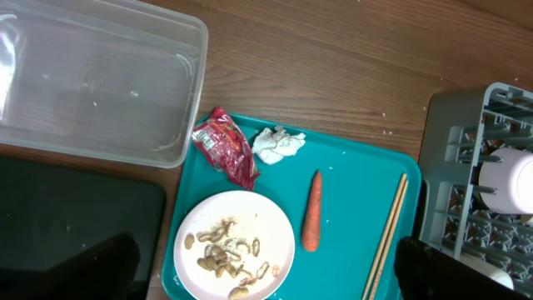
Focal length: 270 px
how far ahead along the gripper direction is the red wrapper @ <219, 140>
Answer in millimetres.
Roughly 301 millimetres.

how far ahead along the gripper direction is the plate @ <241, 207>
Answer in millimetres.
Roughly 274 millimetres.

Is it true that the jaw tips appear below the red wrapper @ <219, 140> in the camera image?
Yes.

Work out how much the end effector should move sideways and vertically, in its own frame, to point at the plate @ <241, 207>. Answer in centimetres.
Move the gripper 4.0 centimetres to the left and 19.6 centimetres down.

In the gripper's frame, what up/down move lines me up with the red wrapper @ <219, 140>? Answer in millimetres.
Shift 93 millimetres down.

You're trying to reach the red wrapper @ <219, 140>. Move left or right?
Left, I think.

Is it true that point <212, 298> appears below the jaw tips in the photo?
Yes.

